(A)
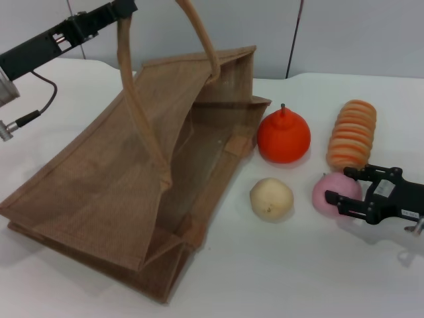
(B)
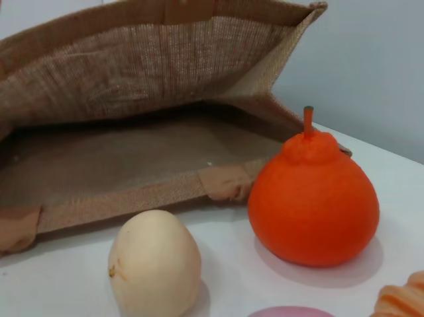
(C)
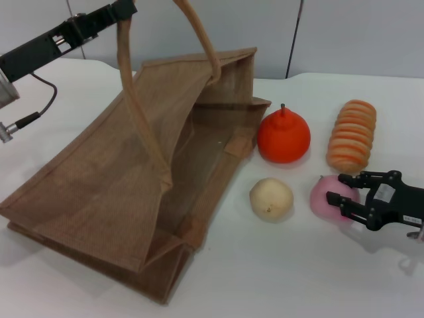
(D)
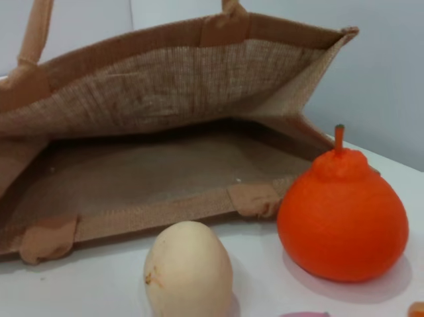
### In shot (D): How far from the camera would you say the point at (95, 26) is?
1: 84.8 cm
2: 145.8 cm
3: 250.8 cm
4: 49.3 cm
1: 84.8 cm

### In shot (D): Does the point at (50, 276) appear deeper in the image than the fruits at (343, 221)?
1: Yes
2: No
1: Yes

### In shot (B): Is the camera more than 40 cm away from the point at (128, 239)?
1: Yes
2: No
2: No

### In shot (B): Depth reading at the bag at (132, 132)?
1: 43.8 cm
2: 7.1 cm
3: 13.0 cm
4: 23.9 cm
1: 43.8 cm

